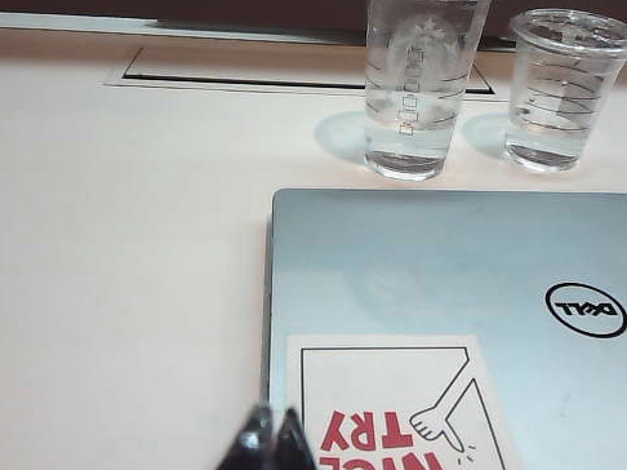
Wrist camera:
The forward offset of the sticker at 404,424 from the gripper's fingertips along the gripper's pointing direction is 10 cm.
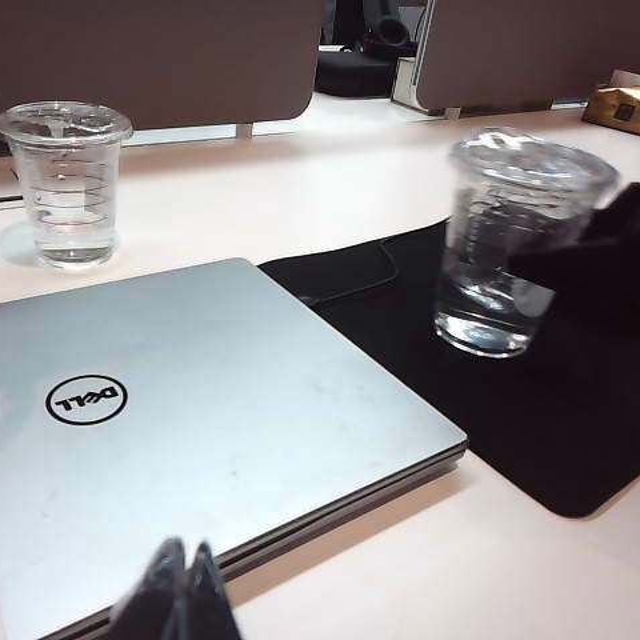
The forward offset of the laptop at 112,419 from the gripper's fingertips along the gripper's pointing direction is 17 cm.
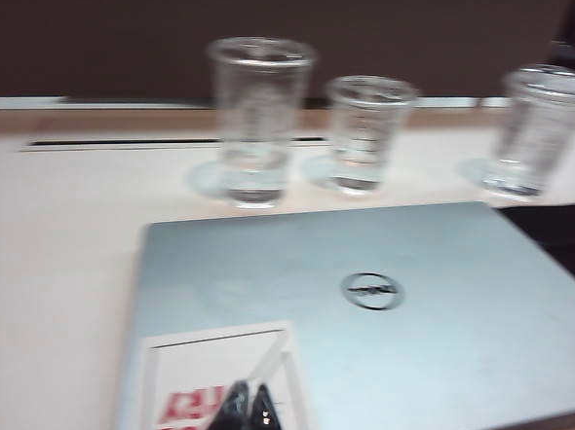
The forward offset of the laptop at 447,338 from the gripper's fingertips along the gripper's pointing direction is 15 cm.
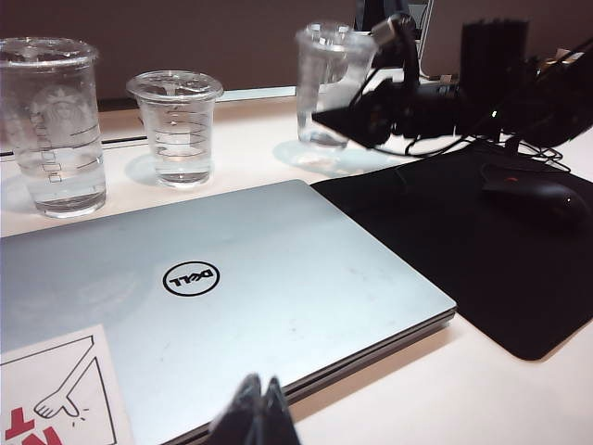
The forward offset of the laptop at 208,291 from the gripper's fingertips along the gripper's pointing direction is 17 cm.
